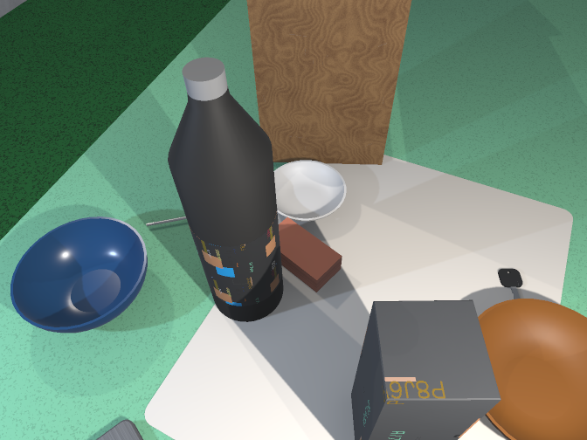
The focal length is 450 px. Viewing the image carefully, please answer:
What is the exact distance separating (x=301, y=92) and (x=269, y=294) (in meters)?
0.272

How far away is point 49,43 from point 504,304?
2.754 metres

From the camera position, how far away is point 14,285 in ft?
1.679

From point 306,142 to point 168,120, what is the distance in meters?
0.265

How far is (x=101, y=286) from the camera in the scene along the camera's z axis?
0.564 meters

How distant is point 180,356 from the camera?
0.509 m

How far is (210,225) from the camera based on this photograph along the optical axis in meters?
0.390

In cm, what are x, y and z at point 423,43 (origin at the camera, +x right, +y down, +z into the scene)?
(25.8, -35.2, 90.2)

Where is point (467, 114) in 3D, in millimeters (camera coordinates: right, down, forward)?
(292, -177, 761)

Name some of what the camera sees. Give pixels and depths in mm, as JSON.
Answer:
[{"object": "key", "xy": [511, 280], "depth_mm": 557}, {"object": "bowl", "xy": [560, 375], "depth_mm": 483}, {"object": "block", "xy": [307, 255], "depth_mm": 556}, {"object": "box", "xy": [422, 372], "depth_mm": 285}]

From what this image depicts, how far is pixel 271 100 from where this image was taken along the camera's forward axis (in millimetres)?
610

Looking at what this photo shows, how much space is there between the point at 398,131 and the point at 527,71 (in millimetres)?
302

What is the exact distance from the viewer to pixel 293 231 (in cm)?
57.9

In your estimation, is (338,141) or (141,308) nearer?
(141,308)

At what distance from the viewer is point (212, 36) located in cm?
94.1

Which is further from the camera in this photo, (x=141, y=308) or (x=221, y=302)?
(x=141, y=308)

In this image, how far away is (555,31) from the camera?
915 mm

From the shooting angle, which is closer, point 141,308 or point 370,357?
point 370,357
